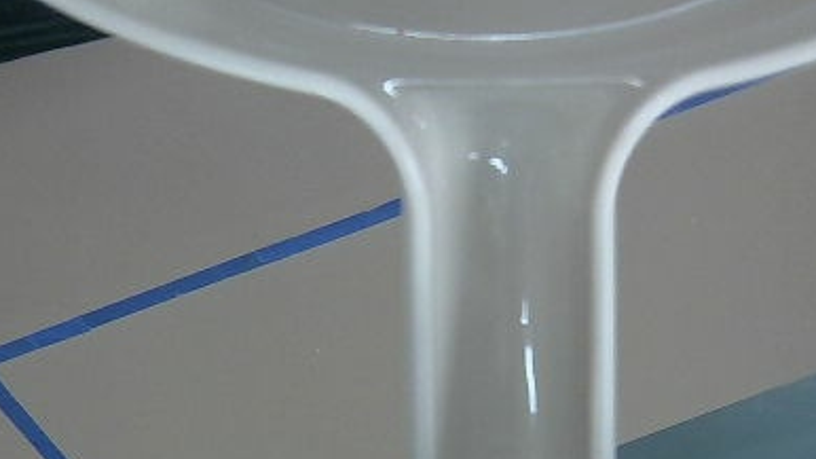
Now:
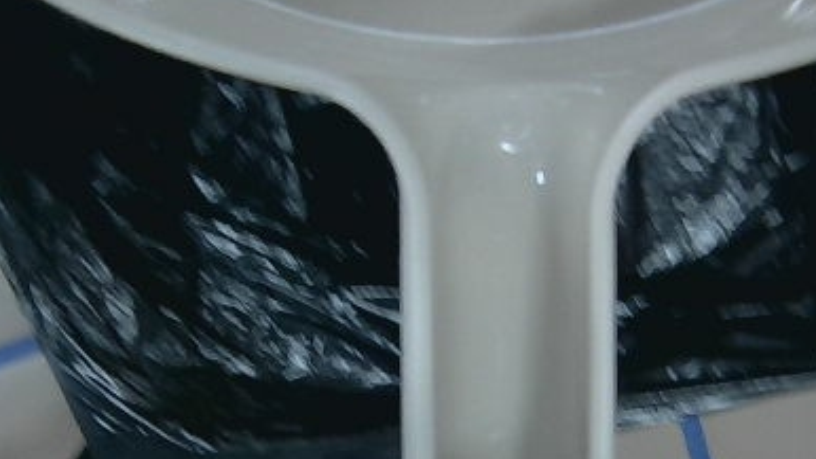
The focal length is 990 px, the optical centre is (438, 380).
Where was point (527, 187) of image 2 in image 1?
moved
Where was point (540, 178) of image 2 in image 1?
moved
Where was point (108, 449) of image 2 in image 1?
out of view
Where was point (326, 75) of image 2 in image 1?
moved
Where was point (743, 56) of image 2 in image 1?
moved
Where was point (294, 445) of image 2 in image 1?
out of view
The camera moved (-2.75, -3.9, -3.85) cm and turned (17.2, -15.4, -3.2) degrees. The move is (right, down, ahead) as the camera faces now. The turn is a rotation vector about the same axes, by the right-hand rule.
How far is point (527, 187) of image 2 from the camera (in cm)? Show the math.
Match in image 1: it moved, so can't triangulate
Estimated depth ≈ 15.4 cm
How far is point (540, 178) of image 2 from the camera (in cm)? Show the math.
Match in image 1: it moved, so can't triangulate
Estimated depth ≈ 15.4 cm
